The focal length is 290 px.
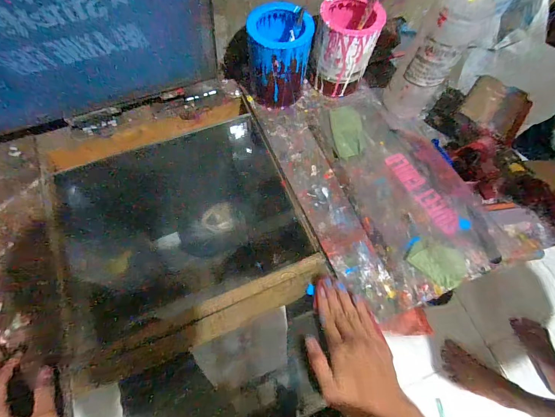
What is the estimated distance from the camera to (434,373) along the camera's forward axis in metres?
1.019

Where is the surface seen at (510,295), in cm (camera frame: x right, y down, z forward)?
(97.3, 36.6, 125.6)

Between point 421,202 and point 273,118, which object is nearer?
point 421,202

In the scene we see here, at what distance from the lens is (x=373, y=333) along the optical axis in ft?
1.313

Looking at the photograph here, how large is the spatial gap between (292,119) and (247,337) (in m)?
0.399

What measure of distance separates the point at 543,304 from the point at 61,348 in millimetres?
1541

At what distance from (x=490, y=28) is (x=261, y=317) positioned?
794mm

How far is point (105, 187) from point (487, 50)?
0.896 meters

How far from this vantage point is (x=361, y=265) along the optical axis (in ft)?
1.537

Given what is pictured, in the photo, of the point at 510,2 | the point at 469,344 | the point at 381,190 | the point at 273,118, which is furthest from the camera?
the point at 469,344

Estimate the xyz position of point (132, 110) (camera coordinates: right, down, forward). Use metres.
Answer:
(-0.274, -0.184, 0.543)

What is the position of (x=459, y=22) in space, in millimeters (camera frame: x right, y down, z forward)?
(260, -265, 429)

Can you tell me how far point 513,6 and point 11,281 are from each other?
4.135 ft

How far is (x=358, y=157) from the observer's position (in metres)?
0.543

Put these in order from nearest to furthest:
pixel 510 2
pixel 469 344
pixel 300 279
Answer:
pixel 300 279 < pixel 510 2 < pixel 469 344

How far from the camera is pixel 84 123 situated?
0.519 m

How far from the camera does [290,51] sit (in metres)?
0.469

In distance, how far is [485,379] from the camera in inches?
38.37

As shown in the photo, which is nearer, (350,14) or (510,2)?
(350,14)

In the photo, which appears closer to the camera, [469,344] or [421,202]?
[421,202]

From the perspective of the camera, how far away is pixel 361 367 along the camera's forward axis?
1.188ft

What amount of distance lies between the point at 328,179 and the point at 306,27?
0.253 m

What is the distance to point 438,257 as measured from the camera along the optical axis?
47.0 cm
